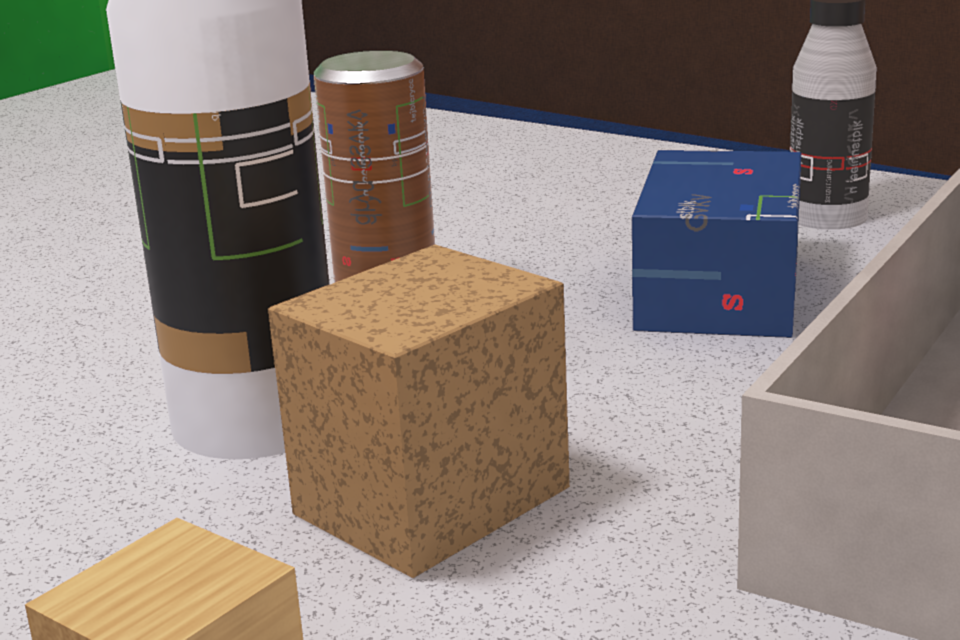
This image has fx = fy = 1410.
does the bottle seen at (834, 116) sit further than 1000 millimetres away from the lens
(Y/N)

N

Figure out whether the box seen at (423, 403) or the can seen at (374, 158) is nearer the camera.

The box

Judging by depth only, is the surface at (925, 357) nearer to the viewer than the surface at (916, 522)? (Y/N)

N

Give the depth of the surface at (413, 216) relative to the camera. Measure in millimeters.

690 millimetres

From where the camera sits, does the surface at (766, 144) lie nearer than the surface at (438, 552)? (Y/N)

N

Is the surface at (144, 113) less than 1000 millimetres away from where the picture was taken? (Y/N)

Y

